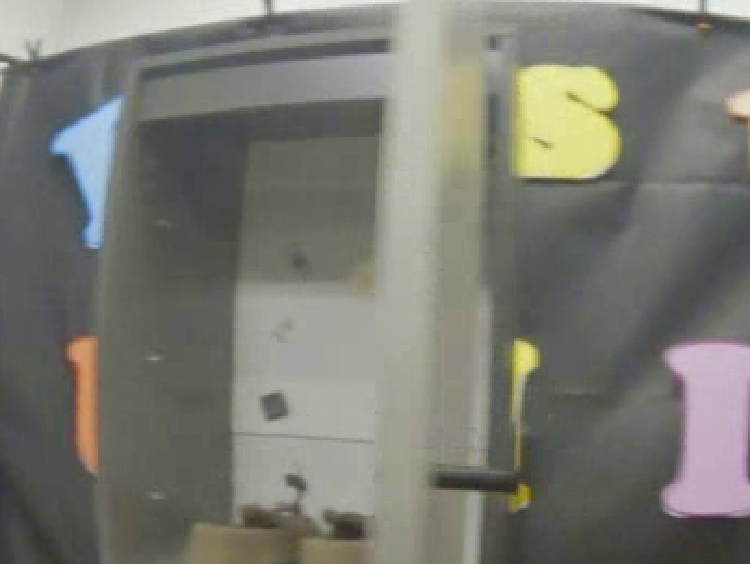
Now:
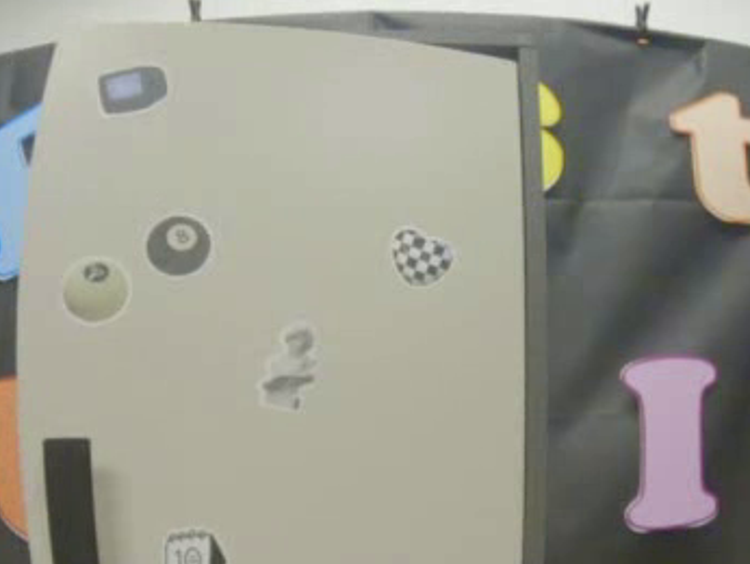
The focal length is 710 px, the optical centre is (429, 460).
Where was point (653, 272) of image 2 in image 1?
[706, 256]
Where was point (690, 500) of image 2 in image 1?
[733, 490]
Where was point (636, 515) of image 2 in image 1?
[673, 500]
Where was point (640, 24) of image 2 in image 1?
[701, 9]
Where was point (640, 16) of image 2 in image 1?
[701, 0]
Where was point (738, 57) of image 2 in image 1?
out of view
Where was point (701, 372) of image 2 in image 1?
out of view
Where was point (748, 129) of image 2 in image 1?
out of view
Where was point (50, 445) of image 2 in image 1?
moved
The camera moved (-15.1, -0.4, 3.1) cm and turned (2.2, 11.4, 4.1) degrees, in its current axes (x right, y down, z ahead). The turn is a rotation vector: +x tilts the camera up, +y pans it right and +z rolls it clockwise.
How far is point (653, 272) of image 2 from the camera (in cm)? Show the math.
Same point in image 1: (706, 256)
Lens distortion: too large to triangulate
Depth by eye ≈ 102.4 cm
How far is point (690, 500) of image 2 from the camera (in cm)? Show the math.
Same point in image 1: (733, 490)
Lens distortion: too large to triangulate
Depth by eye ≈ 106.7 cm
